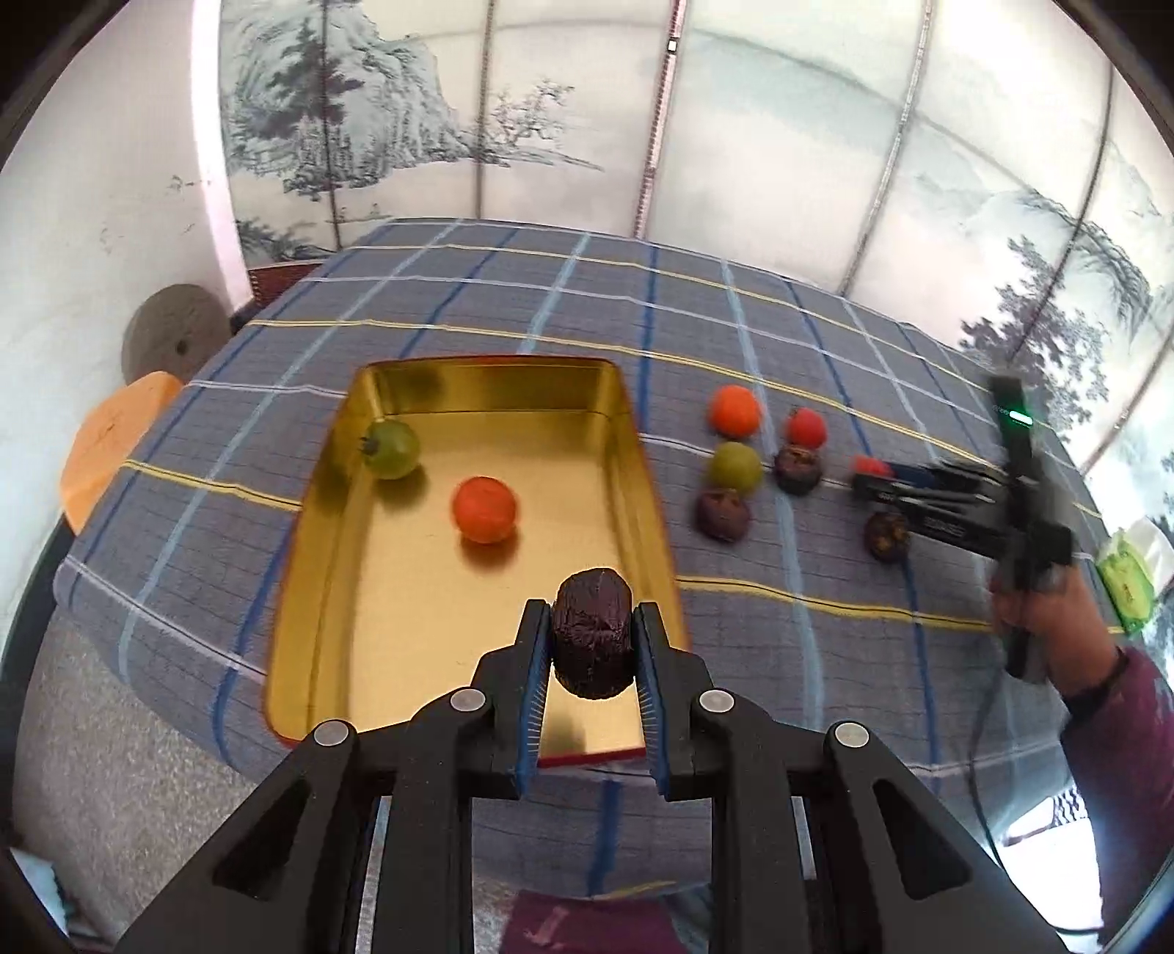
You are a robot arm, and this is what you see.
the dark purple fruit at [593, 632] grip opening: 1.9 cm
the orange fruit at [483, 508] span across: 3.6 cm
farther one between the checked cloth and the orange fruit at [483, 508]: The checked cloth
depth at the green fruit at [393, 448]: 24.9 cm
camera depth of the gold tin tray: 21.2 cm
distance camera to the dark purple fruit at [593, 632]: 10.1 cm
